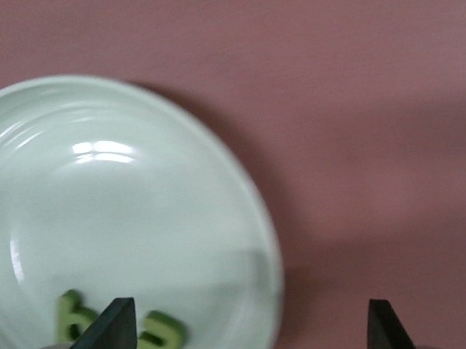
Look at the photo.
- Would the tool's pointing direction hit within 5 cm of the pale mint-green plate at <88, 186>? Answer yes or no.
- No
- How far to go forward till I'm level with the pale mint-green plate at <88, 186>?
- 5.4 cm
